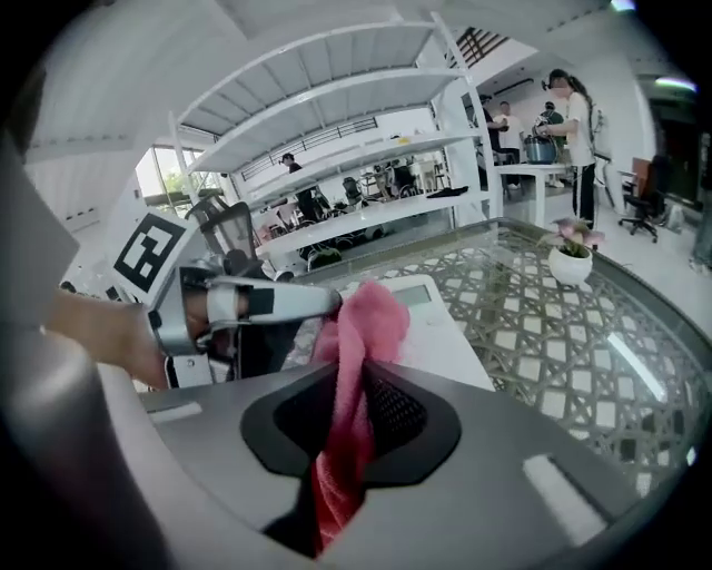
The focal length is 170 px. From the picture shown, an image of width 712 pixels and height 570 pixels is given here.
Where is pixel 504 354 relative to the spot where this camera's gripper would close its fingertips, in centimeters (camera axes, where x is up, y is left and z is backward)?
(-2.4, -15.7, -2.4)

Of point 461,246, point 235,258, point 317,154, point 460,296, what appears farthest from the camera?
point 317,154

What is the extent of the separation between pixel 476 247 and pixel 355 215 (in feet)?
3.662

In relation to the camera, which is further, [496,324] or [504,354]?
[496,324]

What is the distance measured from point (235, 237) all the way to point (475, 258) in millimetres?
1100

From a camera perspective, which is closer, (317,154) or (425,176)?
(425,176)

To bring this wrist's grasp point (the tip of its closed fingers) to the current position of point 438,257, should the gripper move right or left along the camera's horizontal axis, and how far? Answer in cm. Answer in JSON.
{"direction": "right", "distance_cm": 17.7}

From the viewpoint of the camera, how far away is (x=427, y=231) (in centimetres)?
164.0

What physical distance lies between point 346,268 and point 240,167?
1640mm

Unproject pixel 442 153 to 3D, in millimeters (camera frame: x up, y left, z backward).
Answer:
(1159, -780, -1236)

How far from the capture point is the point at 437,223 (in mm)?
1611

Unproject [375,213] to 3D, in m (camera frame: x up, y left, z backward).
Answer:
(0.459, -0.125, -1.124)

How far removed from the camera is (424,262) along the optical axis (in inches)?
13.19

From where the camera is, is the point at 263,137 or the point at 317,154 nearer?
the point at 263,137

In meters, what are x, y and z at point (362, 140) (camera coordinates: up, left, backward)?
(5.473, -0.183, -5.558)

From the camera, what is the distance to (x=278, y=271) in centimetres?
144.6

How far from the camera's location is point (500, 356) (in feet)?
0.429

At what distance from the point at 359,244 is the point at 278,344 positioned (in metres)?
1.614

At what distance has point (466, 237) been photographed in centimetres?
35.8

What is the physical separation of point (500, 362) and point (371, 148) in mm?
1041

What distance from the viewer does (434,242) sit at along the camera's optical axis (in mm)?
385

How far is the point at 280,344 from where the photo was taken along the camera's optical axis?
15.2 cm

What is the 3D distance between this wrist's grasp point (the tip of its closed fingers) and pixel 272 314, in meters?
0.062

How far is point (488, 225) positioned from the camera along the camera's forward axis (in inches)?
14.32

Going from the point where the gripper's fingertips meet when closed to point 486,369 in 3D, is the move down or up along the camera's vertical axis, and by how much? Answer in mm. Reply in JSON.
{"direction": "down", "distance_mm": 35}

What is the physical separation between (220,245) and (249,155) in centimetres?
86.9

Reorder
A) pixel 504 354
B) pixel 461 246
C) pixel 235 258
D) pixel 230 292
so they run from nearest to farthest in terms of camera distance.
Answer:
pixel 230 292
pixel 504 354
pixel 461 246
pixel 235 258
